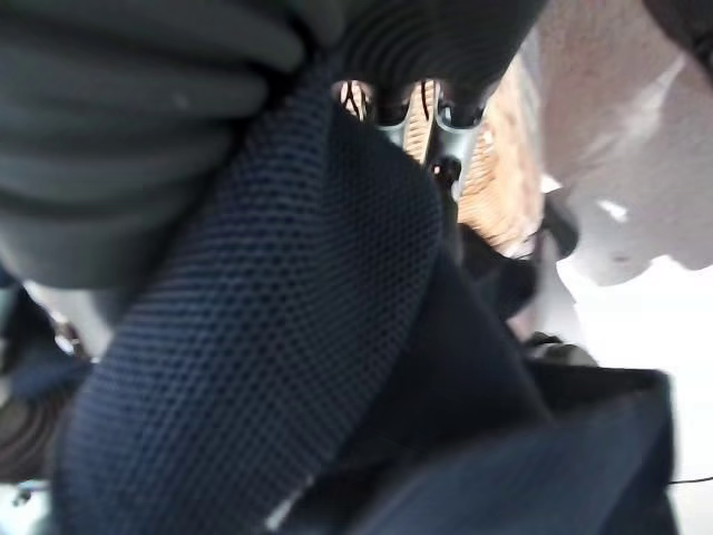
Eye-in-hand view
1. Looking at this photo, what's the depth of the surface at <470, 19>? In cm, please. Roughly is fine.
7
2. Calculate the distance from the surface at <470, 19> to the surface at <516, 417>. In cm, please. Roughly is fine.
8
3. Quick one: depth of the surface at <455, 450>? In cm, please. Roughly is fine.
6
4. What's the z-distance of the surface at <163, 329> from the camera? In cm, please. Roughly is fine.
5
5. Estimate how far from the lens the surface at <162, 223> is. In cm, please. Roughly is fine.
5
6. How far does the surface at <568, 405> lie from the point of view of this shot? In cm, please. Roughly is fine.
8
7. Give the depth of the surface at <516, 417> relative to the camera. In cm, please. Roughly is fine.
7
